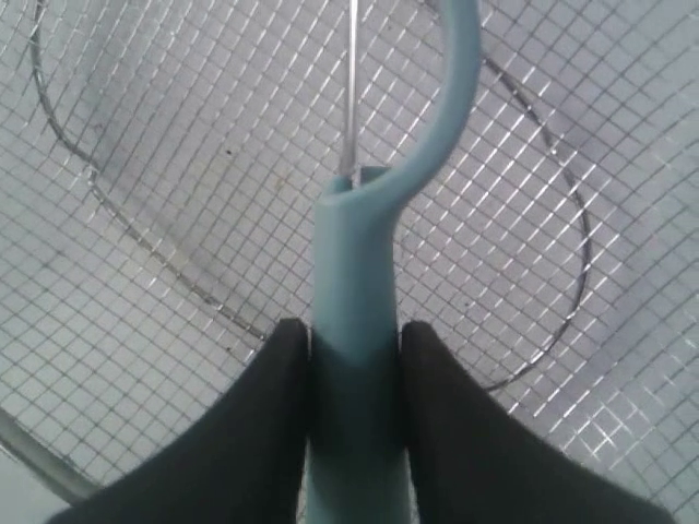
Along the viewing direction, how far away is the surface at column 418, row 377? Use inches.
Approx. 3.7 inches
At what distance from the camera does the peeler at pixel column 362, row 273 appear? Use inches.
Approx. 4.1 inches
How much distance separates the camera from the surface at column 227, row 114? Use inches.
Approx. 7.4 inches
